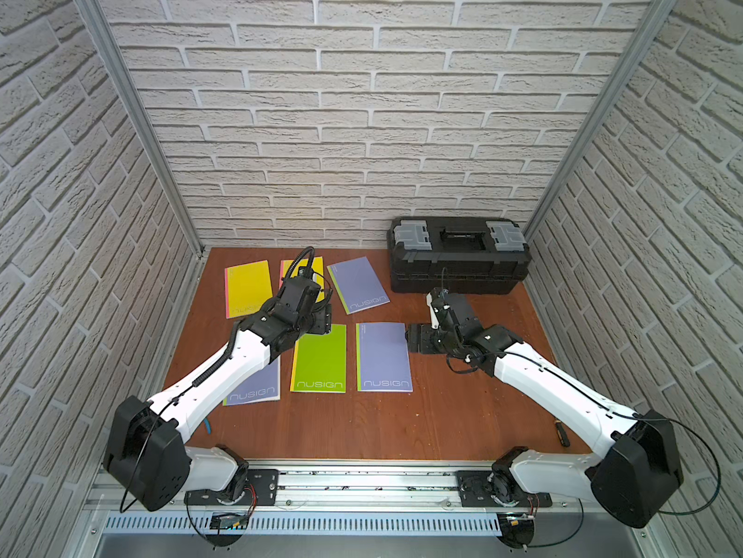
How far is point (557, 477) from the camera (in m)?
0.546
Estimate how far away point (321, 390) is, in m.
0.897
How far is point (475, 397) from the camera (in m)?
0.897
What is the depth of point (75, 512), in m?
0.709
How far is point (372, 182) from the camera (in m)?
1.063
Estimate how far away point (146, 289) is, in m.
0.949
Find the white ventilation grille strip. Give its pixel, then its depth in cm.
(341, 524), 71.8 cm
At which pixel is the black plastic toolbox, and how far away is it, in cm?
(475, 255), 98.1 cm
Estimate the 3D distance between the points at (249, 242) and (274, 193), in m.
0.249
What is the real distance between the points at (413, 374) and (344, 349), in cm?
20.7
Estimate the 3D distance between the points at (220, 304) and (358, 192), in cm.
57.3
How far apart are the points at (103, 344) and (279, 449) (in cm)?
47.7
